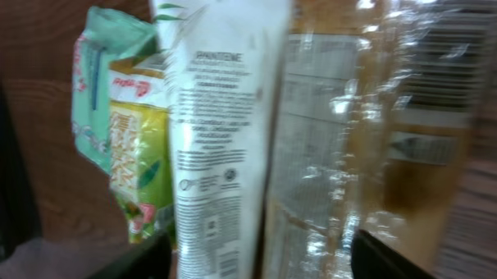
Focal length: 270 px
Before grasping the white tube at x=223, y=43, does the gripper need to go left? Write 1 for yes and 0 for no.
1
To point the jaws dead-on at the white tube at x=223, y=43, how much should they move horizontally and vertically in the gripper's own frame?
left by 2 centimeters, up by 6 centimeters
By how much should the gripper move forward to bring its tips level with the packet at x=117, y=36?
14 centimeters
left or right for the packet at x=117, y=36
left
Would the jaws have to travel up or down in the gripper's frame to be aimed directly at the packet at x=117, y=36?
up
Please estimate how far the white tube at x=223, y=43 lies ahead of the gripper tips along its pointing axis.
7 centimeters
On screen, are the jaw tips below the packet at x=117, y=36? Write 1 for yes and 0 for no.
1
